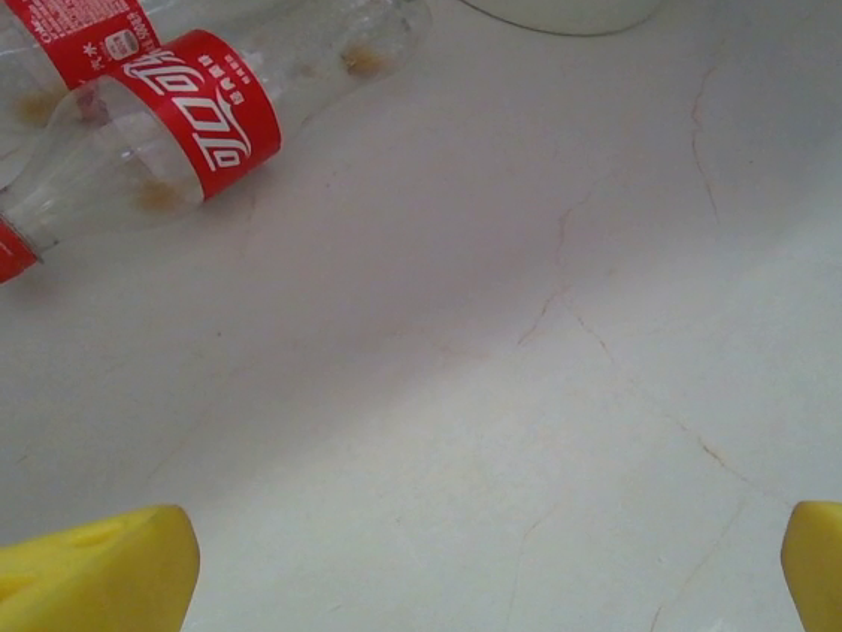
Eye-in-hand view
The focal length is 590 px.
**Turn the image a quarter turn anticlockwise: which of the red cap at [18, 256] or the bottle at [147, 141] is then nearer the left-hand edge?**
the bottle

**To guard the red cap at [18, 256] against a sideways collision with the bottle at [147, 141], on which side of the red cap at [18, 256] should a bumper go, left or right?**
right

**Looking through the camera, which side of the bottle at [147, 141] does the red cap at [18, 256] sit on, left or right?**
left

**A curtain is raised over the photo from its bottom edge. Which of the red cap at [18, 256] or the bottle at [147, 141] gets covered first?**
the red cap

